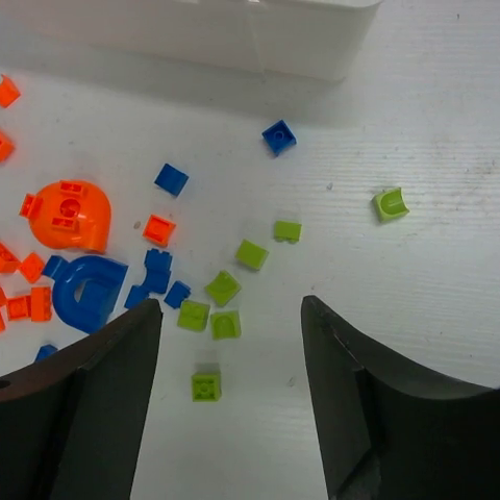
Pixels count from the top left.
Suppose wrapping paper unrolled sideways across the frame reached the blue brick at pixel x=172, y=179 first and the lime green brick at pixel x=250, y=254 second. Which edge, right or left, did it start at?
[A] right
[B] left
B

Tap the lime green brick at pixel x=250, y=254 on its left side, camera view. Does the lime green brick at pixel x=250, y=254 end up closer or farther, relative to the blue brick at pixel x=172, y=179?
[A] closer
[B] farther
B

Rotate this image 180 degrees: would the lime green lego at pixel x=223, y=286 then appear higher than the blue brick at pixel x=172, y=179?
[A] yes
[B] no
A

